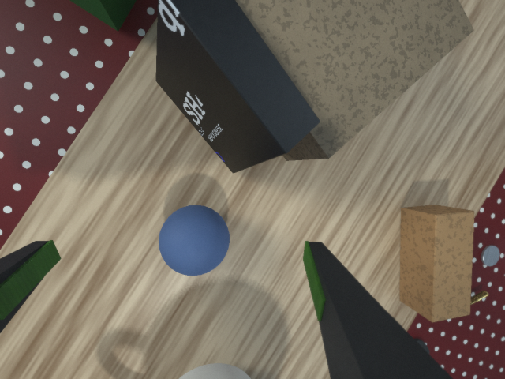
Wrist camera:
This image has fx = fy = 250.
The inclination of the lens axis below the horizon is 77 deg.
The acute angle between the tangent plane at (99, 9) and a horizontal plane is 90 deg.
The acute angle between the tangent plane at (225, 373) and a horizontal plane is 79 deg.
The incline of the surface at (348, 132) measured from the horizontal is 0 deg.
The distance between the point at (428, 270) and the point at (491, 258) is 10 cm.
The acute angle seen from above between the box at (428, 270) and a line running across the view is 87 deg.
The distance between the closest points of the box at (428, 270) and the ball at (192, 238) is 15 cm.
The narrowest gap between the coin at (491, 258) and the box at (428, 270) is 5 cm.
